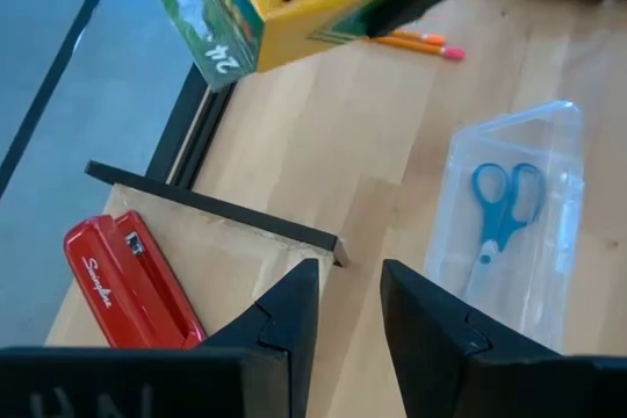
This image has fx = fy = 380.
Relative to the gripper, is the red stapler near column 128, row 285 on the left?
yes
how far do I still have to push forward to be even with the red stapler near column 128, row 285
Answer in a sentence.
The along-axis distance from the fingertips to the red stapler near column 128, row 285 works out to 0.112 m.
